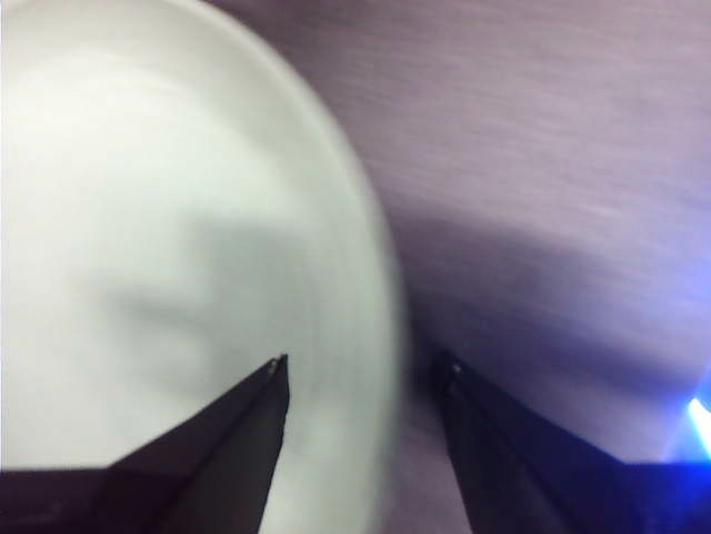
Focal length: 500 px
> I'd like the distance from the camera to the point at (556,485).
7.1 cm
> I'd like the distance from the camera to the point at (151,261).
16.3 cm
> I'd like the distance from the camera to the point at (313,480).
15.2 cm
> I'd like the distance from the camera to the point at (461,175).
13.1 cm
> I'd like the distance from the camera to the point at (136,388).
17.4 cm
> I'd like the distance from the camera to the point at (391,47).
13.3 cm
